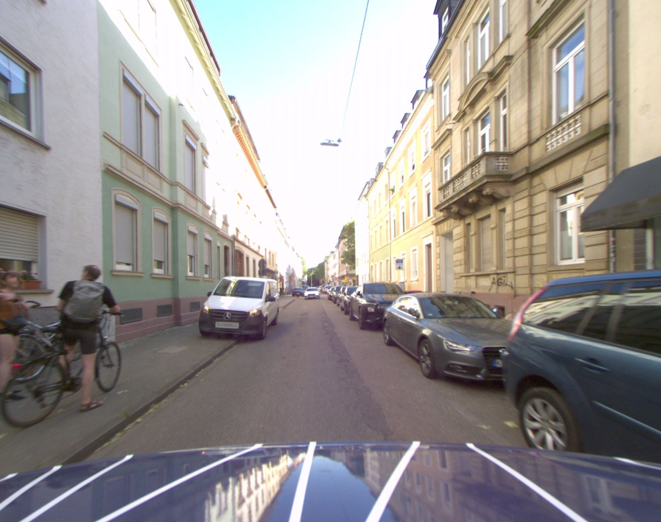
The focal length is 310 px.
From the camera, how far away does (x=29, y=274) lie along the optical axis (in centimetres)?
537

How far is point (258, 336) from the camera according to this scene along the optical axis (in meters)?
8.42

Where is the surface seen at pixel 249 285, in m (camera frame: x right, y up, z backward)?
(-2.69, -0.83, -9.87)

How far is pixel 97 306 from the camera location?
3.57 m

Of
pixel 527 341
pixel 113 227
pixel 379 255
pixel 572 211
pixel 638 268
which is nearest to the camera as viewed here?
pixel 527 341

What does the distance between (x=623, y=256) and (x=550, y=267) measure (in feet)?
6.46

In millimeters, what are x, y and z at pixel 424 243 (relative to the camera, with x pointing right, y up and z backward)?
(5398, 937, -18341)

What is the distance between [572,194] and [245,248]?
1890 cm

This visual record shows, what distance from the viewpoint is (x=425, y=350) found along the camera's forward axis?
510 centimetres

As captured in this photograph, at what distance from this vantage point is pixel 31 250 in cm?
541

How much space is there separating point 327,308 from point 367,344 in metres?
12.8

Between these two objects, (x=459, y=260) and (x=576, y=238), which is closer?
(x=576, y=238)

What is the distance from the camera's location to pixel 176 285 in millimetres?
10621

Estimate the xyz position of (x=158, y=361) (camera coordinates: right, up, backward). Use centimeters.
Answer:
(-371, -217, -619)

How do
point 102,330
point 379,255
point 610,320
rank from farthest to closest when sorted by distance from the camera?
point 379,255
point 102,330
point 610,320

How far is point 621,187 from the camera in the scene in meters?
6.20

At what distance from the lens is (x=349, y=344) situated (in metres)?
8.45

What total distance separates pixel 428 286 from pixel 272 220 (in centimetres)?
2472

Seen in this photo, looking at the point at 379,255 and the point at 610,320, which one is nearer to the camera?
the point at 610,320

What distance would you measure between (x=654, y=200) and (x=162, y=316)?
1187 cm

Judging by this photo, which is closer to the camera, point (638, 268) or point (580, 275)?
point (638, 268)

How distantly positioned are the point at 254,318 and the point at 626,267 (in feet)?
28.3

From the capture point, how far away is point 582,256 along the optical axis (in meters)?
8.22
